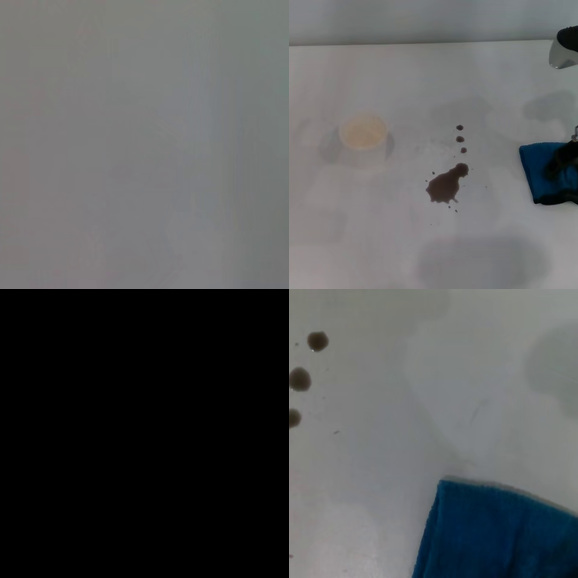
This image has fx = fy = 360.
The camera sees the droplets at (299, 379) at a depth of 22 centimeters.
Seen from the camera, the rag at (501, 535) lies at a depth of 20 centimeters.
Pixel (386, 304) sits 22 centimeters from the camera.
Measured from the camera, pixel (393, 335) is 22 centimeters away.
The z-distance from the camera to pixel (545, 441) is 21 centimeters.
